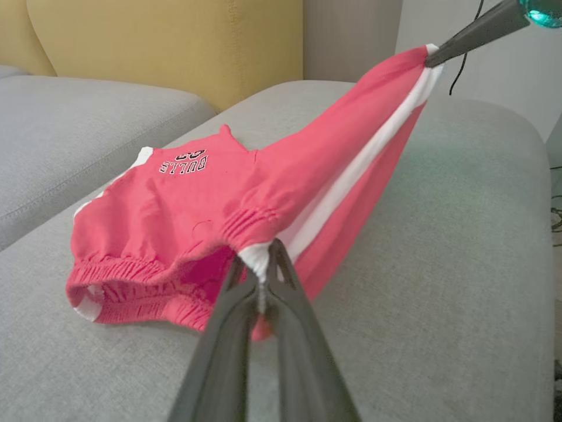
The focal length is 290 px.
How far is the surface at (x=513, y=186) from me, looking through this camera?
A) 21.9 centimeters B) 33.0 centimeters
B
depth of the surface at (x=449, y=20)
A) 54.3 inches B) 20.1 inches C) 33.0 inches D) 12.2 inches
C
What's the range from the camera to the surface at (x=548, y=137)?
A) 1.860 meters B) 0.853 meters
B
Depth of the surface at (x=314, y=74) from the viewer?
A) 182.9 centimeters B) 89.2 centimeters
B
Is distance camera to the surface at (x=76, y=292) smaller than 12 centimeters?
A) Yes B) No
B
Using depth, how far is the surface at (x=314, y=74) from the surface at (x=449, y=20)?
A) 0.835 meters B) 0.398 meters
B
